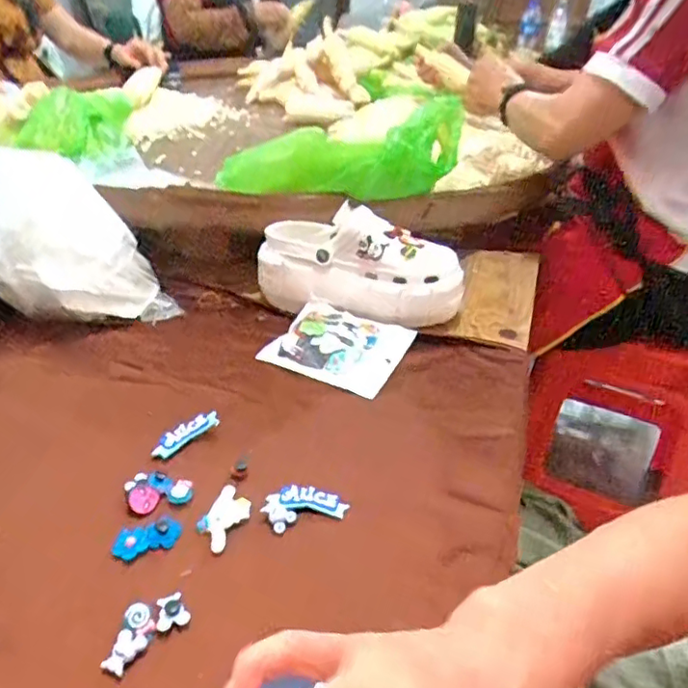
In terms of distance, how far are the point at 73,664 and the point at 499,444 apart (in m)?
0.367

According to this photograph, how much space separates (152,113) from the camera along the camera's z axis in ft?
4.345

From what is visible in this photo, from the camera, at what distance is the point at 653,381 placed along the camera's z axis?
945 mm

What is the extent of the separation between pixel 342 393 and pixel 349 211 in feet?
0.762

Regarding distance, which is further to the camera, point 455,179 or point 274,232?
point 455,179

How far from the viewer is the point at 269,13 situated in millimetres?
1987

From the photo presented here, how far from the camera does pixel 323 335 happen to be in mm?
641

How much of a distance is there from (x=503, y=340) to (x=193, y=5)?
1760mm

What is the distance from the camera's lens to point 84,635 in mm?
379

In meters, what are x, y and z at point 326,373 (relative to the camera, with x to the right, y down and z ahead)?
(-0.019, 0.031, 0.617)

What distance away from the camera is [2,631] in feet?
1.252

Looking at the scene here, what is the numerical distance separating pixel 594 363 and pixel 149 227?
0.710m

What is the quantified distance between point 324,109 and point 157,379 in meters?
1.047

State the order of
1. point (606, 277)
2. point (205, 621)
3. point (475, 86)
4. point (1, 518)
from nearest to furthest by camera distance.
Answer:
point (205, 621), point (1, 518), point (606, 277), point (475, 86)

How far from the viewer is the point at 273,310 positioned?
0.729 meters

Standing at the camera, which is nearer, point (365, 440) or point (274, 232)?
point (365, 440)

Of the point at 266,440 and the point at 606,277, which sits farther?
the point at 606,277

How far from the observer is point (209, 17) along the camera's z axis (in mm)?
1863

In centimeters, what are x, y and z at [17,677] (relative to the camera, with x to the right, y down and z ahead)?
(-19.7, 20.2, 35.6)

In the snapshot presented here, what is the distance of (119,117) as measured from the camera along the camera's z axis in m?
1.114

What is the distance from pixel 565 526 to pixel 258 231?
2.373ft

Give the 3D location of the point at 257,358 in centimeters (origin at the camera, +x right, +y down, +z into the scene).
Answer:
(-9.6, 1.7, 65.3)

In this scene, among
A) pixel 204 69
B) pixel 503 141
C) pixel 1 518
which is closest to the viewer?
pixel 1 518
